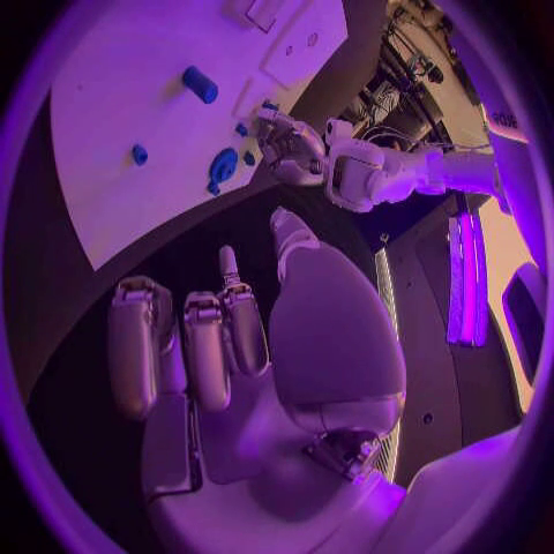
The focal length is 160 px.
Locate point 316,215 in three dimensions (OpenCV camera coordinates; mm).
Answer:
(466, -515, 1555)

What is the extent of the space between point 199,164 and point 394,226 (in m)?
2.963

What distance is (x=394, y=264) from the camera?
77.00 inches

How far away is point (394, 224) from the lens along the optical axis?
2.110 metres

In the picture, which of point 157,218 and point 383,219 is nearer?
point 157,218

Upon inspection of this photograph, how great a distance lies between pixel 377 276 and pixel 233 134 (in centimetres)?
257.9

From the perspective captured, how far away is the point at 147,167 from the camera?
0.411ft

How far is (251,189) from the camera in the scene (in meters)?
0.491

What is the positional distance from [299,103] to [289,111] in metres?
0.038

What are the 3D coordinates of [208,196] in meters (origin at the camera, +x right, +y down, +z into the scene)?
(-0.134, -0.133, 0.294)

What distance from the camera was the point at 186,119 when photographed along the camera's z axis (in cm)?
12.3

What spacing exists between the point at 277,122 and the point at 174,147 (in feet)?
0.493

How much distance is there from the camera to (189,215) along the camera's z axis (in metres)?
0.305

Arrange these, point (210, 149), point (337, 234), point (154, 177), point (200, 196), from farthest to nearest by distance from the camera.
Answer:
1. point (337, 234)
2. point (200, 196)
3. point (210, 149)
4. point (154, 177)

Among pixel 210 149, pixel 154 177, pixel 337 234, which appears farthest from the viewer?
pixel 337 234

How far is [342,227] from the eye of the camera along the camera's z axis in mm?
1871

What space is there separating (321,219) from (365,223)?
4.150 feet

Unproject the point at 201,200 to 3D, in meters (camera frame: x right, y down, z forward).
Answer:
(-0.144, -0.123, 0.282)

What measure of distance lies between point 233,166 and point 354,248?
2033 mm

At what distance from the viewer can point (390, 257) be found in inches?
82.22

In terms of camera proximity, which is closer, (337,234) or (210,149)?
(210,149)

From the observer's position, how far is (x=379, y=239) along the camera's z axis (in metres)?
2.323
